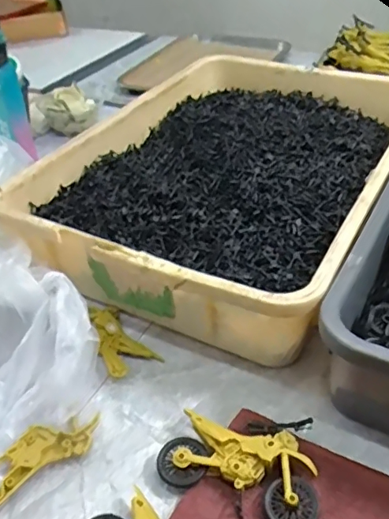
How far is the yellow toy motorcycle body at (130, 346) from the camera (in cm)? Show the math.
Opposite edges: (92, 305), (120, 378)
Actual size ≈ 7.4 cm
Size in the image = √((120 - 92)² + (378 - 305)²) = 78 px
Focal length ≈ 530 px
Depth = focal length × actual size / size in the image = 530 × 7.4 / 78 = 50.3 cm
